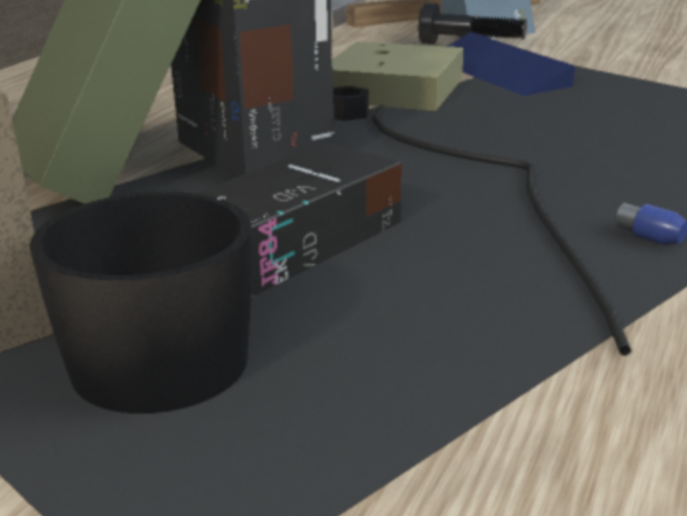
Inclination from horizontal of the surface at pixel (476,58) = 19 deg
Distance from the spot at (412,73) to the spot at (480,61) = 5.2 in
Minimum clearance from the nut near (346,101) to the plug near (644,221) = 9.8 in
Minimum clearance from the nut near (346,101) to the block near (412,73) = 0.3 in
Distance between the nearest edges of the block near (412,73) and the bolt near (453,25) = 4.0 in
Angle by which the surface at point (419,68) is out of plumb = 89 deg
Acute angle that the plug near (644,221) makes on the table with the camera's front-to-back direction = 45 deg
